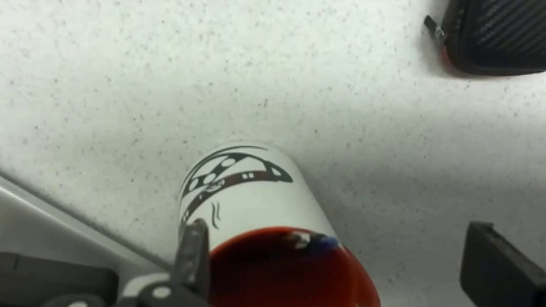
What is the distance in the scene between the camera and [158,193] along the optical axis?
0.946 ft

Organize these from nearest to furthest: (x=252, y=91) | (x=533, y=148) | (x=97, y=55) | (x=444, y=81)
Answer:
(x=97, y=55) < (x=252, y=91) < (x=444, y=81) < (x=533, y=148)

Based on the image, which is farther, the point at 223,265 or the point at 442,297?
the point at 442,297

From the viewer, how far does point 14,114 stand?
253 millimetres

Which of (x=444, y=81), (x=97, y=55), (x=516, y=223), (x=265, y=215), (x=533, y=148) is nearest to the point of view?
(x=265, y=215)

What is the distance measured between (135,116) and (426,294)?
0.253 metres

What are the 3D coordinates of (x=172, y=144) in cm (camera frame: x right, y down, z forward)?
(-5.8, -0.5, 27.8)

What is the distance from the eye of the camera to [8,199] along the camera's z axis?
25.2 centimetres

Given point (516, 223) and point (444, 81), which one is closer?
point (444, 81)

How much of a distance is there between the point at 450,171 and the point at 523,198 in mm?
65

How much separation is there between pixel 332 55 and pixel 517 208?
0.182 metres

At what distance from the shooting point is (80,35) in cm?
24.5

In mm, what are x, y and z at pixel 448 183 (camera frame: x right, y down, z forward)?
(116, 20, 329)

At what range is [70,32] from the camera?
0.799 ft

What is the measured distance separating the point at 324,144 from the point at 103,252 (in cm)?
14.7

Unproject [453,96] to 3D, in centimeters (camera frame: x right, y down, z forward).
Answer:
(10.9, -3.4, 30.4)

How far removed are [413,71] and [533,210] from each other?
150 mm

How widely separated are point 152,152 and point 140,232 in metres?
0.055

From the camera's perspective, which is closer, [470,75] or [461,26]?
[461,26]

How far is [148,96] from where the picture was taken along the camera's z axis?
0.868 ft

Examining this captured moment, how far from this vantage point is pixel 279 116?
0.934 ft

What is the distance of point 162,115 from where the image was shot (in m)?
0.270

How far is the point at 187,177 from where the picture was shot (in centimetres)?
27.7
